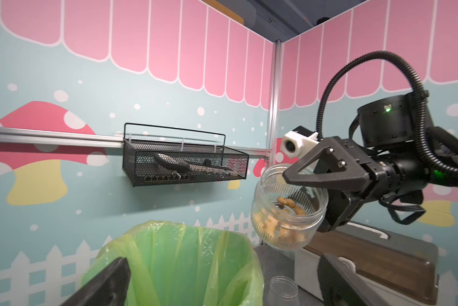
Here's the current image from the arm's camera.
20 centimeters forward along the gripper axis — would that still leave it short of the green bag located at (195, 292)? no
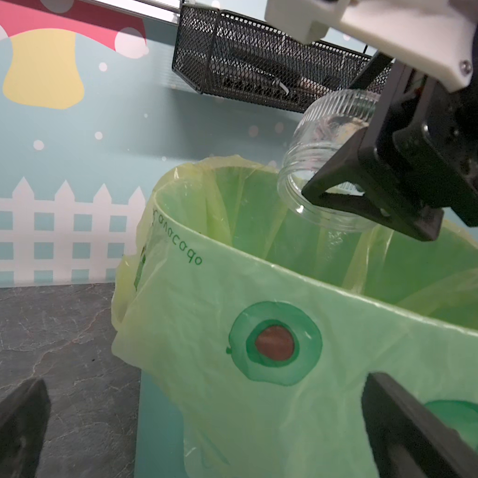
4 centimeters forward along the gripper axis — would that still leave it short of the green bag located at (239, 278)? yes
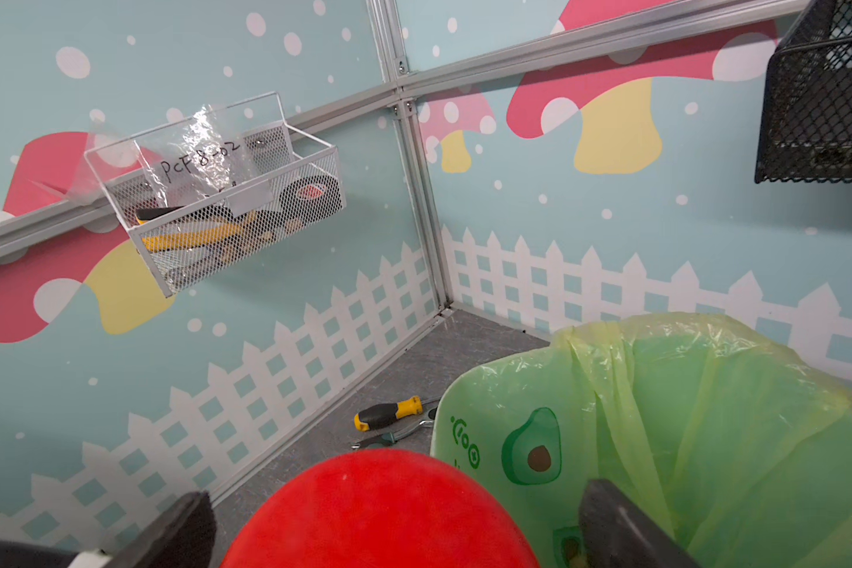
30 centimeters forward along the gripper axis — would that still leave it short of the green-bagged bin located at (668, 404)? no
